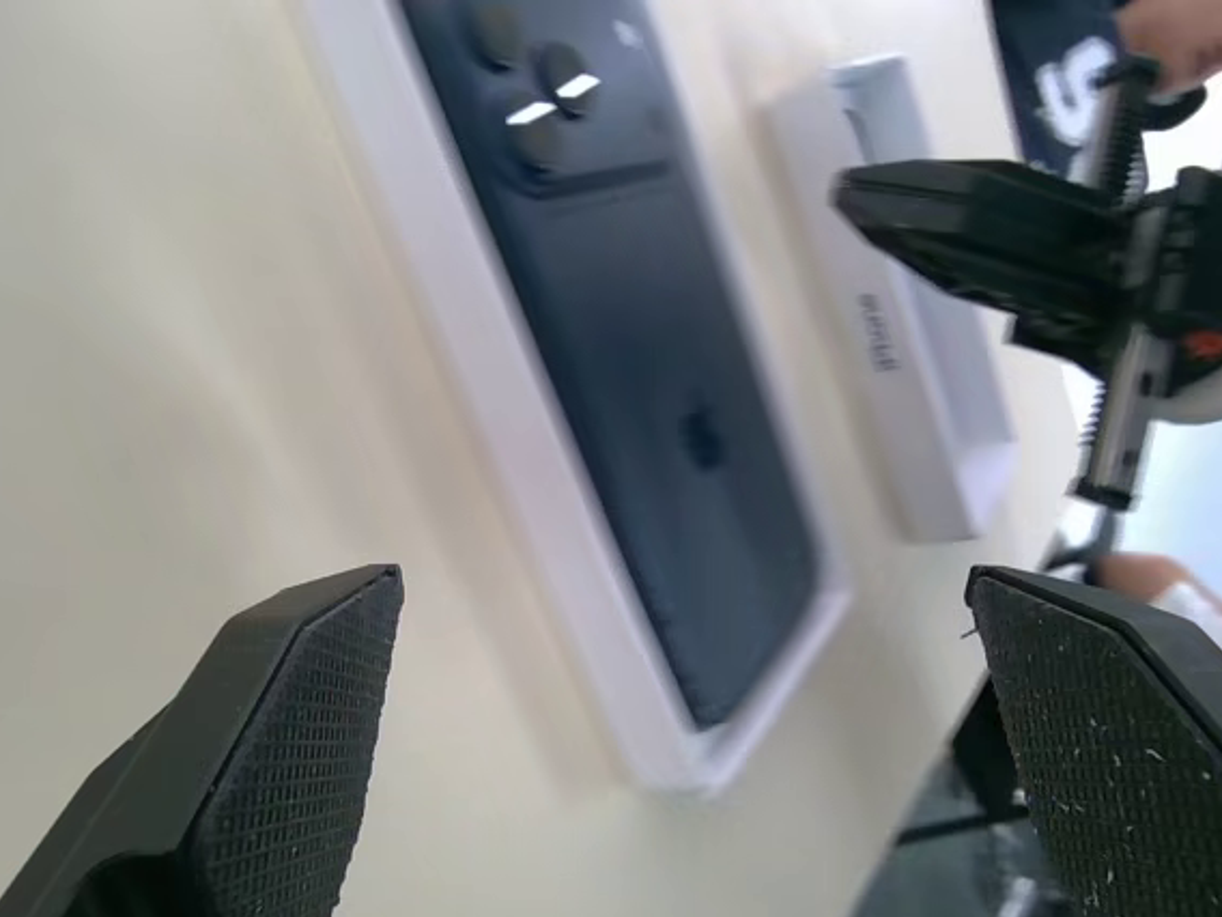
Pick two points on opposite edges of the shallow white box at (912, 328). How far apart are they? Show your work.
Physical span ≈ 18.1 cm
Endpoints: (830, 72), (979, 535)
Span in the image = sqrt((979 - 830)^2 + (535 - 72)^2) = 486 px
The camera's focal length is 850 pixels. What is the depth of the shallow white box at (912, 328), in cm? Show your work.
Depth = focal length * physical span / span in the image = 850 * 18.1 / 486 = 31.7 cm
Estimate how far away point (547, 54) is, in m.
0.17
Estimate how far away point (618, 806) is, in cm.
19.2
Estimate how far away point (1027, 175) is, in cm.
21.0
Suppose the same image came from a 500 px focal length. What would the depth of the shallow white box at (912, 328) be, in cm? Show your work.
Depth = focal length * physical span / span in the image = 500 * 18.1 / 486 = 18.6 cm
